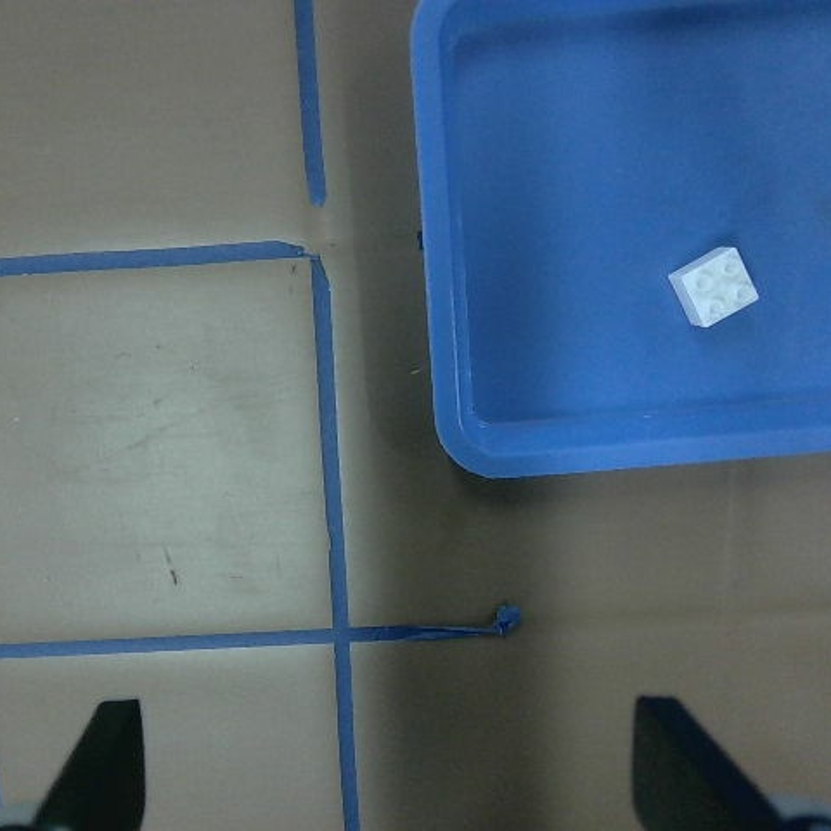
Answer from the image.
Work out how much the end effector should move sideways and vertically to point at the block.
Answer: 19.1 cm right, then 9.7 cm up
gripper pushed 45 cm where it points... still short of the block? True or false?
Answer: false
